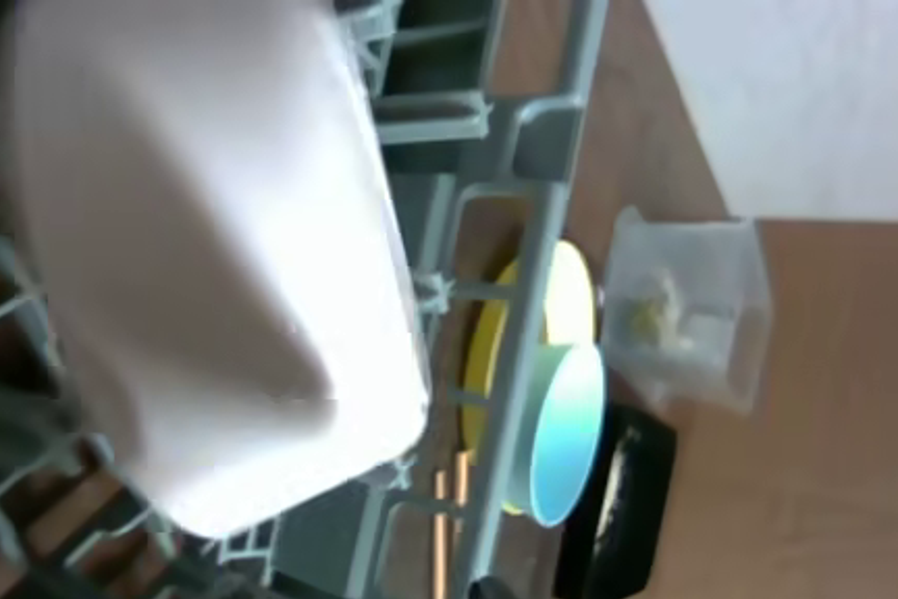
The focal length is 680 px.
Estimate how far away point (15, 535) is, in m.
0.190
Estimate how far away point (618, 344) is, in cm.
63.4
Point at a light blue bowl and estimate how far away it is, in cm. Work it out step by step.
Pixel: (551, 479)
Opposite edges: (536, 521), (580, 346)
Apparent span = √((580 - 536)² + (521 - 346)²) = 180 px
Physical span ≈ 12.0 cm
Depth = focal length × physical span / apparent span = 680 × 12.0 / 180 = 45.3 cm
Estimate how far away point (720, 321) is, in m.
0.650
